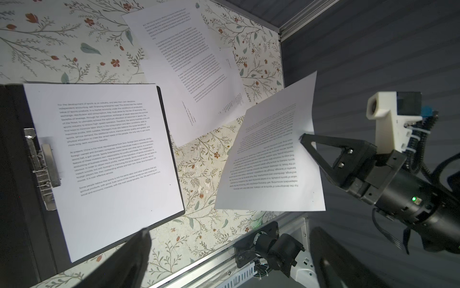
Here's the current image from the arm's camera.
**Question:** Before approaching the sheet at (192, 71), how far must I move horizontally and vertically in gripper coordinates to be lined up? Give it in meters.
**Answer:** 0.100 to the left and 0.055 up

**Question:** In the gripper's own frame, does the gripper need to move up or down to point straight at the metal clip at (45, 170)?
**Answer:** down

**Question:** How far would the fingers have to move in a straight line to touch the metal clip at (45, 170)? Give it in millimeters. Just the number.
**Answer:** 360

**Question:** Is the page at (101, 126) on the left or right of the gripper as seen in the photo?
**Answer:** left

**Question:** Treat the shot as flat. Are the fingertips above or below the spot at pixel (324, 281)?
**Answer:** above

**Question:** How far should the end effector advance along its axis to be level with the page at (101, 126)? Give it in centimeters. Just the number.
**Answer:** 24.9

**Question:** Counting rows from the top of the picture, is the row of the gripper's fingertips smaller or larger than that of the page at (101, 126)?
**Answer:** larger

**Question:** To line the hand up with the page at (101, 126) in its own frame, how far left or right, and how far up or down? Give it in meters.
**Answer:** 0.257 to the left and 0.029 down

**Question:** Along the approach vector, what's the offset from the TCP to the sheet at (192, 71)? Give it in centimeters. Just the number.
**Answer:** 43.2

